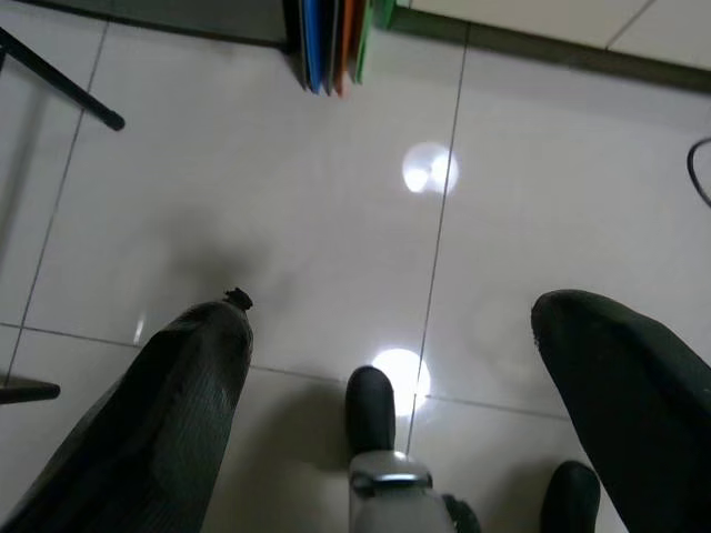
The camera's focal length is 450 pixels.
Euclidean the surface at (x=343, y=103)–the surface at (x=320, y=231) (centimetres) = 22.4
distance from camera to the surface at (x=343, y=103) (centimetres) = 75.5
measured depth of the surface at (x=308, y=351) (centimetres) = 69.5
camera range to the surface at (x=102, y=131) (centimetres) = 72.3
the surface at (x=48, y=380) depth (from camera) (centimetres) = 66.0
